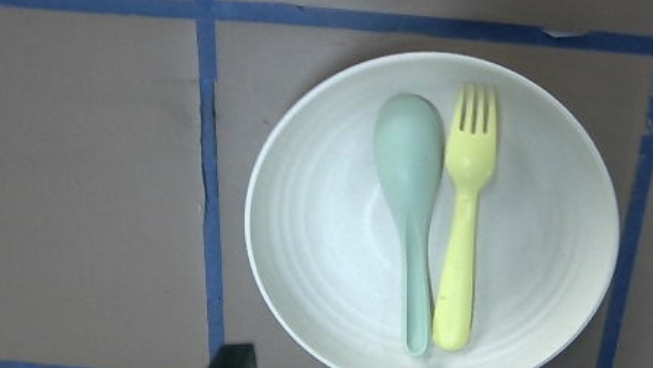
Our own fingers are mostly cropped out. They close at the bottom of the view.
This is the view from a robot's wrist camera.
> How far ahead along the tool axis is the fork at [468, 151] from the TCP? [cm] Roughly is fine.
20 cm.
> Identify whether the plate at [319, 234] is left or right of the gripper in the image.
Left.
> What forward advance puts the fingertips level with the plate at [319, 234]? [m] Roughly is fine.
0.22 m.
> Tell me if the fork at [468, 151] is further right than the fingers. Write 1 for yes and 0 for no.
1
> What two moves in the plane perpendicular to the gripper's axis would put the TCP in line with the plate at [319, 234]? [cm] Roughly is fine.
Left: 7 cm; down: 3 cm.
